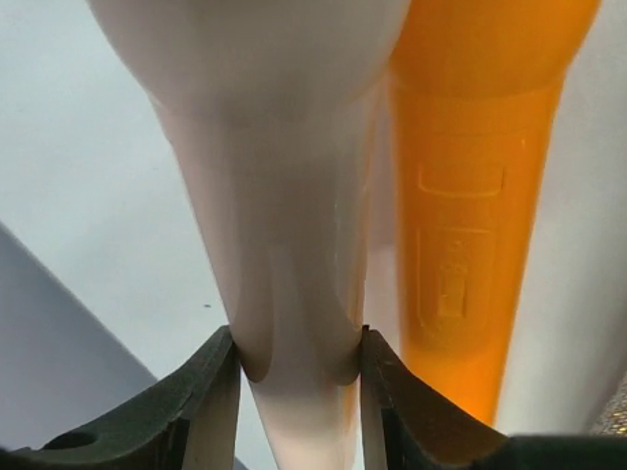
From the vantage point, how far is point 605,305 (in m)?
0.159

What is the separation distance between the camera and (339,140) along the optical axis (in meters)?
0.081

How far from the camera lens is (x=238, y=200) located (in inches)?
3.42

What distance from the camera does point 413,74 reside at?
9.7cm

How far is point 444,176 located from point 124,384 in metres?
0.249

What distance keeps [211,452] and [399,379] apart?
0.127 ft

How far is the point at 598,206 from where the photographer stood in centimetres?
14.2

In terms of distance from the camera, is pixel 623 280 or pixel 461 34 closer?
pixel 461 34

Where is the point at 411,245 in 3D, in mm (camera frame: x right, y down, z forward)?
(23, 3, 127)

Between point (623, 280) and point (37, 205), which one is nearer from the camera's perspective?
point (623, 280)

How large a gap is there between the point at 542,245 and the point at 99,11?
13.0 cm

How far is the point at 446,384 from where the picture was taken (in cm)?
15.4

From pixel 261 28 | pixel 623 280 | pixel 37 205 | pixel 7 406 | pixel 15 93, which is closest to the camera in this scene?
pixel 261 28

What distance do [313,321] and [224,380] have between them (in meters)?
0.023

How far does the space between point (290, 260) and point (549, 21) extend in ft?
0.191

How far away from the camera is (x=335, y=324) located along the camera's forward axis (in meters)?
0.118

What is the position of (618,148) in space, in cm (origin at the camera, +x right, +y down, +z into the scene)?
(7.6, -2.2, 13.2)

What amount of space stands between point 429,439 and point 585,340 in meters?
0.121

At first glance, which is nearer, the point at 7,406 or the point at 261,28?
the point at 261,28

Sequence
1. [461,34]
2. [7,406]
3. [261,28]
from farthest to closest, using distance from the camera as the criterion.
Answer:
[7,406] > [461,34] > [261,28]

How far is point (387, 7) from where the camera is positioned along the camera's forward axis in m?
0.068

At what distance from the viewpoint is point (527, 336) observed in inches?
6.89

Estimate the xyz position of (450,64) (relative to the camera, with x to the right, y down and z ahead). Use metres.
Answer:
(0.023, -0.029, 0.093)
